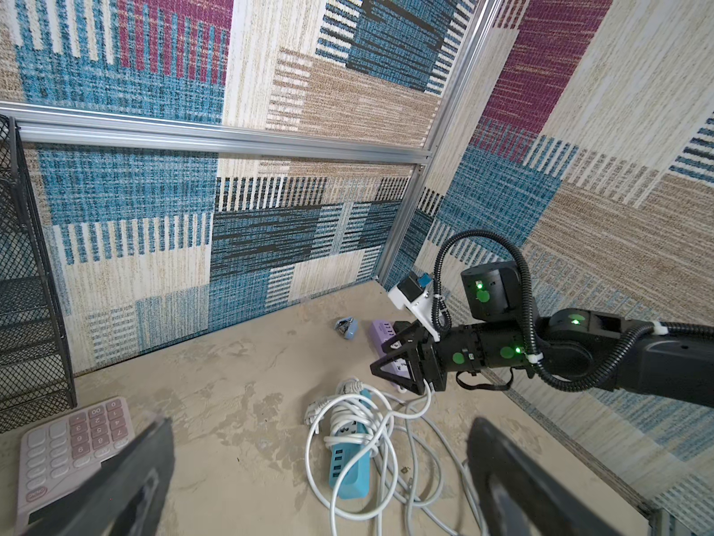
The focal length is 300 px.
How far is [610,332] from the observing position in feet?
1.122

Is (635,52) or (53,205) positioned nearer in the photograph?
(53,205)

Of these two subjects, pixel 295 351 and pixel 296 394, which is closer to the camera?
pixel 296 394

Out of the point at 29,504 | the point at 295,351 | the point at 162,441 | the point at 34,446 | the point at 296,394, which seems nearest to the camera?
the point at 162,441

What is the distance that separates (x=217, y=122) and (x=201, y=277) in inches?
10.18

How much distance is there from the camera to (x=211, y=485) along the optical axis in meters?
0.399

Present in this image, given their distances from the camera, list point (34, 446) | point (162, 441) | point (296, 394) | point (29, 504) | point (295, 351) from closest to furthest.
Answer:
point (162, 441), point (29, 504), point (34, 446), point (296, 394), point (295, 351)

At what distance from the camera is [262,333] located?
2.100ft

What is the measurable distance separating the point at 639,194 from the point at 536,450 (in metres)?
0.488

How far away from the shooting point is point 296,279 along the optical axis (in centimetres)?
71.9

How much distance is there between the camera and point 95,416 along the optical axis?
0.402 metres

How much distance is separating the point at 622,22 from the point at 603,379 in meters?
0.581

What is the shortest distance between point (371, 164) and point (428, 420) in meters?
0.520

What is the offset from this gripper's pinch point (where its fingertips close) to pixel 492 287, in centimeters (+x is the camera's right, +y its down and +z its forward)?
(17.5, -2.6, 29.3)

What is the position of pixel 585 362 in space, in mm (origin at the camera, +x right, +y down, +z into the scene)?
(237, 93, 348)

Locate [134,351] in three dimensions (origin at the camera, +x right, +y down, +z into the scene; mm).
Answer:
(-392, 138, 490)

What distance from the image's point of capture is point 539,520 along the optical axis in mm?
72

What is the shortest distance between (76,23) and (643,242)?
0.862 m

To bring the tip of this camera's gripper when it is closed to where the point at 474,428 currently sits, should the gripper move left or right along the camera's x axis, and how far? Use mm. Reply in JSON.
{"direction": "right", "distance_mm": 45}

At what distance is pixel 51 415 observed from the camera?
38.7 cm

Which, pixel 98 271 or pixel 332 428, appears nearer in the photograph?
pixel 98 271

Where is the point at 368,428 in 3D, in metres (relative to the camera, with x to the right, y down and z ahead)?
(0.015, 0.235, 0.481)

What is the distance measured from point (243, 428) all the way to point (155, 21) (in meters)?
0.523

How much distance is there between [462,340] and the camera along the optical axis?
421 millimetres

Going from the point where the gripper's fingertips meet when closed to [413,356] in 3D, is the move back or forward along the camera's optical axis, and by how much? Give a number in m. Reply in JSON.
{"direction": "forward", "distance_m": 0.329}

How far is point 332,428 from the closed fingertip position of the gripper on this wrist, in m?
0.432

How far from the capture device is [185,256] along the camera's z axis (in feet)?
1.569
